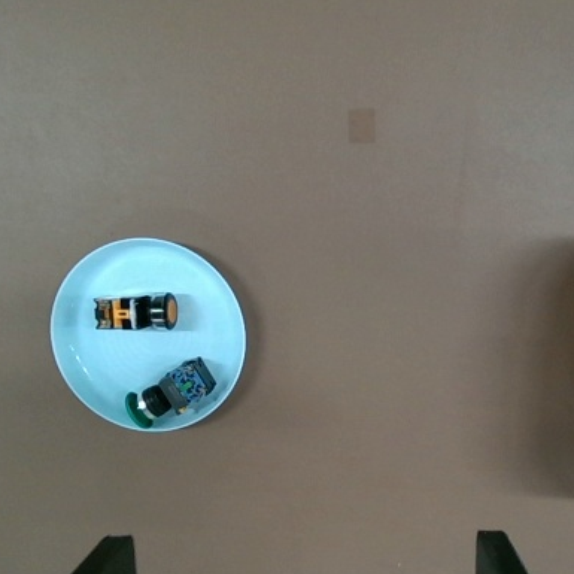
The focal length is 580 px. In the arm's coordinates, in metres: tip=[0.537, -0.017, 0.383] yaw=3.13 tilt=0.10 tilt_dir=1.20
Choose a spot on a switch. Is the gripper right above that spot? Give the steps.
Switch: at (137, 310)
Spot straight below the gripper: (350, 314)
Offset right in the picture ≈ -0.189 m
Offset up in the picture ≈ 0.013 m
Picture right, in the arm's axes = (cos(yaw), sin(yaw)) = (cos(3.13), sin(3.13)) = (-1.000, 0.012)
Picture up, in the arm's axes = (-sin(yaw), cos(yaw)) = (-0.012, -1.000)
Move = offset right * picture right + offset up * picture up = -0.189 * (-1.000, 0.012) + 0.013 * (-0.012, -1.000) = (0.189, -0.015) m
Goal = tip + move = (0.537, -0.017) + (0.189, -0.015) = (0.726, -0.032) m
Distance to move = sqrt(0.189^2 + (-0.015)^2) = 0.190 m
Lined up (within 0.02 m)? 0.190 >= 0.02, so no
